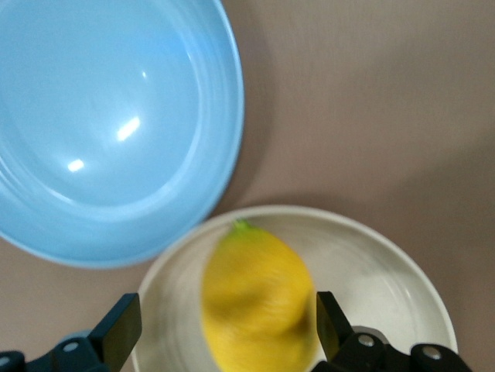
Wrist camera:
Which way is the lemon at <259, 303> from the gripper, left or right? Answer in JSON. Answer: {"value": "right"}
